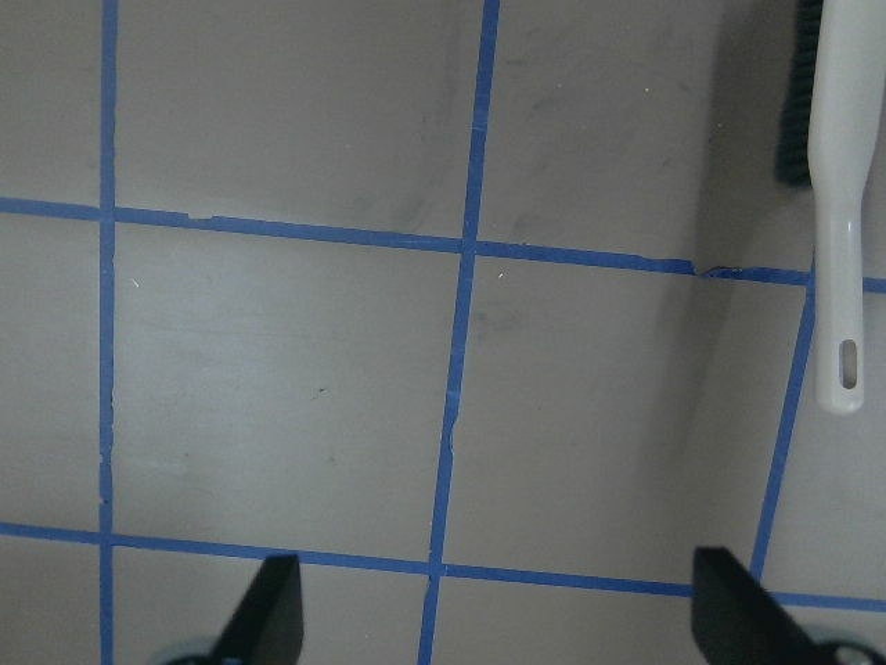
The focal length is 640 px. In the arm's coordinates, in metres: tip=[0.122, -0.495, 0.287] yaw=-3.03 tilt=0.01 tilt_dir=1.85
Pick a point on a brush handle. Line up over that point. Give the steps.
Brush handle: at (850, 63)
Going straight down, the gripper lands at: (465, 368)
Offset right in the picture ≈ 0.217 m
Offset up in the picture ≈ 0.181 m
Picture right, in the arm's axes = (cos(yaw), sin(yaw)) = (cos(-3.03), sin(-3.03)) = (-0.994, -0.111)
Picture up, in the arm's axes = (-sin(yaw), cos(yaw)) = (0.111, -0.994)
Move = offset right * picture right + offset up * picture up = 0.217 * (-0.994, -0.111) + 0.181 * (0.111, -0.994) = (-0.196, -0.204) m
New position = tip + move = (0.122, -0.495) + (-0.196, -0.204) = (-0.074, -0.699) m
Distance to move = sqrt((-0.196)^2 + (-0.204)^2) = 0.283 m
Lined up before the move (within 0.02 m)? 0.283 >= 0.02, so no
